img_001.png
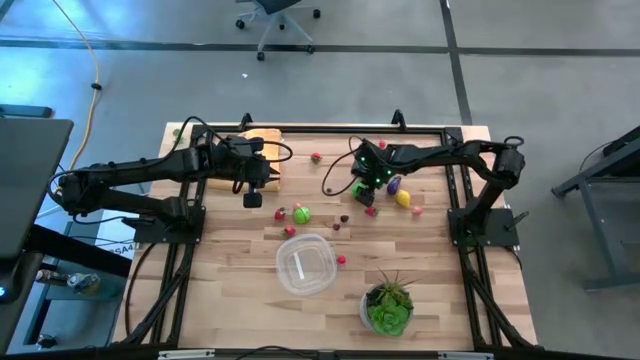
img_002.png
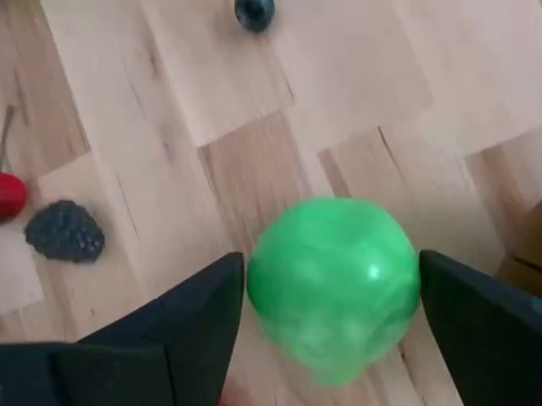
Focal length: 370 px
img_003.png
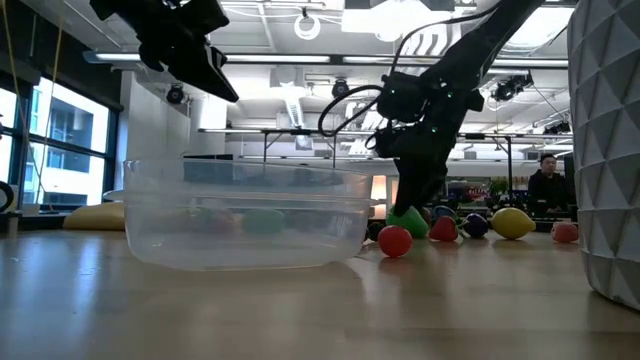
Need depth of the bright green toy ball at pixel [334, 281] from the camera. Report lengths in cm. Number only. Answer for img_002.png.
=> 9.0
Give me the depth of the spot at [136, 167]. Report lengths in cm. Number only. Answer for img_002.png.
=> 15.4
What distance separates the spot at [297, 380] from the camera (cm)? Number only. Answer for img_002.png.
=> 13.4
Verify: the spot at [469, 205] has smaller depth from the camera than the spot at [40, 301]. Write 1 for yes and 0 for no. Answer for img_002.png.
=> 1
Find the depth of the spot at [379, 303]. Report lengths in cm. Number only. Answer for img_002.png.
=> 9.1
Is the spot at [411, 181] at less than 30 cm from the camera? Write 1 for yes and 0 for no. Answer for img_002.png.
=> 1
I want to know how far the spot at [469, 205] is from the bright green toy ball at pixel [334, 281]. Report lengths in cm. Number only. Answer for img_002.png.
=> 6.3
